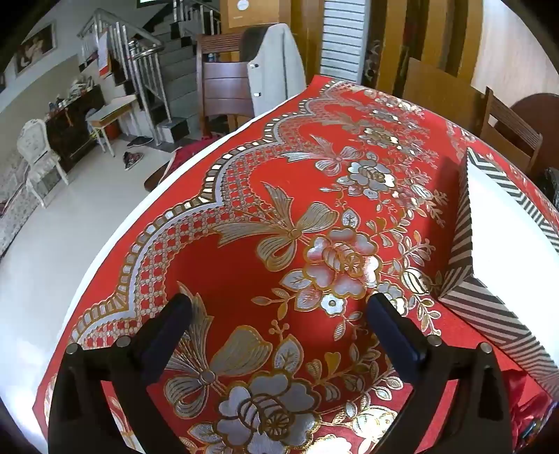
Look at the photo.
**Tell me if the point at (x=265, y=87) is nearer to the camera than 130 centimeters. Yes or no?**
Yes

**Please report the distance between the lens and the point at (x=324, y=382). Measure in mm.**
Somewhere near 89 millimeters.

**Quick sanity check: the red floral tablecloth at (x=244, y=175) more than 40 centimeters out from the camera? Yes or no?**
No

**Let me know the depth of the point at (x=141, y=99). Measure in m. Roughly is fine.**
Approximately 1.36 meters.

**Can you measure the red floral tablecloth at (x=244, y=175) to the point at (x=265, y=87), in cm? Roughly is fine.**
~69 centimeters

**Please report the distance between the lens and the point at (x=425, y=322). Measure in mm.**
It's 104 millimeters away.

